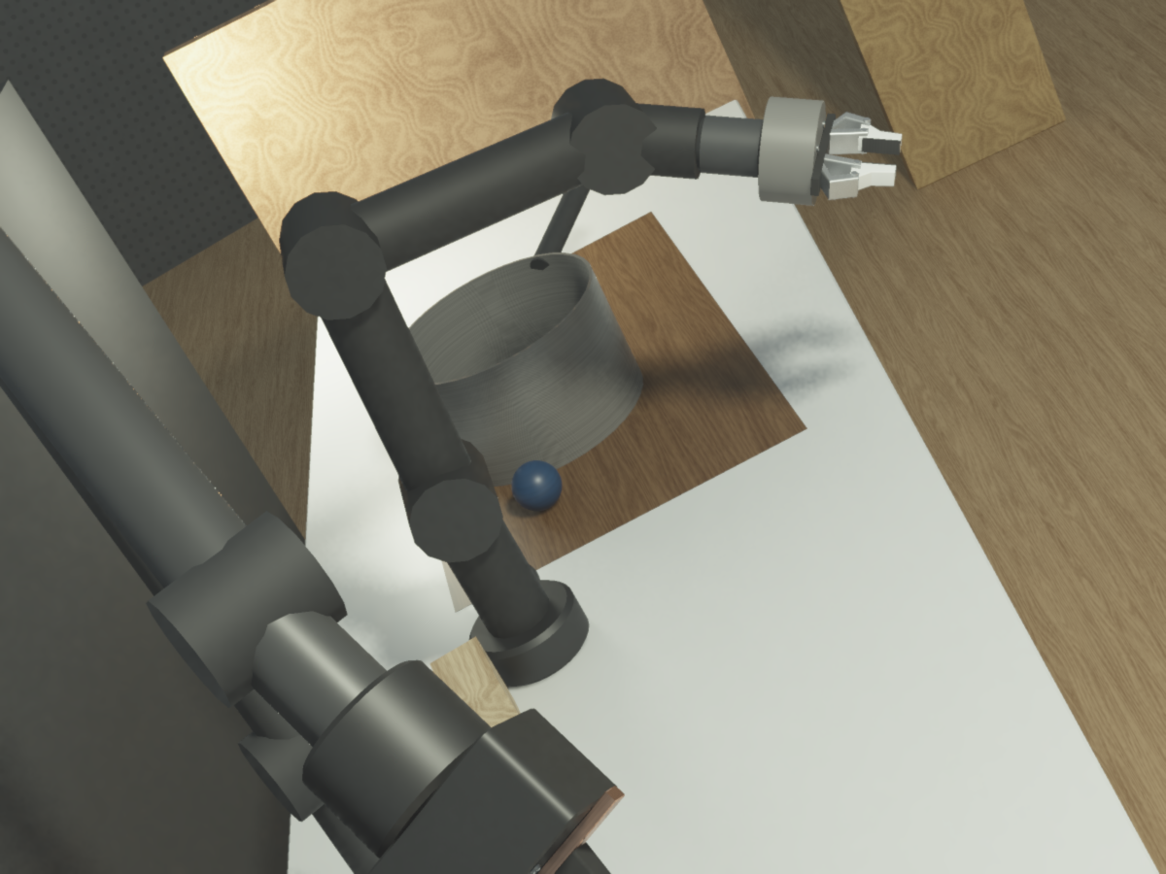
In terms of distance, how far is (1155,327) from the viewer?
2.644 metres

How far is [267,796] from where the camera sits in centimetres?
191.5

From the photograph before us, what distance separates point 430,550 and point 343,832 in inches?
10.99

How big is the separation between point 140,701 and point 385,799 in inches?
38.99

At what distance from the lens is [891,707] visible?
1.227 metres

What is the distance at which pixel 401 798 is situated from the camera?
784 mm

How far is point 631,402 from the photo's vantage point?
66.95 inches

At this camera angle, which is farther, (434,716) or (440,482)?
(440,482)

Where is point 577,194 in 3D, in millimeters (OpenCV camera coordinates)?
(-5, -229, 1823)

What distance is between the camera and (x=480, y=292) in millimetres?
1799

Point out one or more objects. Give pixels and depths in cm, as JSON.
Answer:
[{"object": "ball", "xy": [536, 486], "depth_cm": 159.8}]

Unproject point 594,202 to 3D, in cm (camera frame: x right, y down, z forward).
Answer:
(1.2, -26.0, 213.3)

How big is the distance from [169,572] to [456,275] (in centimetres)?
131.7

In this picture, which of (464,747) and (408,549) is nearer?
(464,747)

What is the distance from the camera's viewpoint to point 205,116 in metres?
2.146

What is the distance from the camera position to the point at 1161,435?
8.008 ft

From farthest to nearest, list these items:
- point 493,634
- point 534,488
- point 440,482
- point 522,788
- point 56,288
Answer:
point 56,288 → point 534,488 → point 493,634 → point 440,482 → point 522,788

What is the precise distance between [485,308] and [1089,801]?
875 mm
